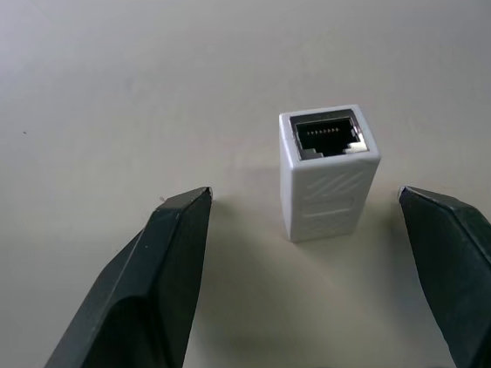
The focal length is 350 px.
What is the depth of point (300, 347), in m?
0.085
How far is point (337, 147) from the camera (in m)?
0.087
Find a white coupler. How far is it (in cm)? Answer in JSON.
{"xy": [328, 172], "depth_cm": 8.0}
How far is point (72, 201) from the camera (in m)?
0.108
